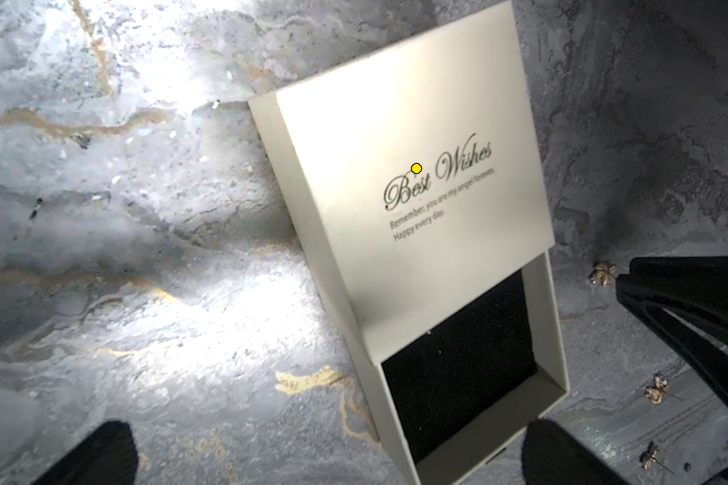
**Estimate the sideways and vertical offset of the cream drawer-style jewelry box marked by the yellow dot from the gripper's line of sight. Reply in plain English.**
Move 2.4 cm right and 4.5 cm up.

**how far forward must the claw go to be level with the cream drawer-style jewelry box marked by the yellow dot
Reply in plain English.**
The cream drawer-style jewelry box marked by the yellow dot: 4.9 cm.

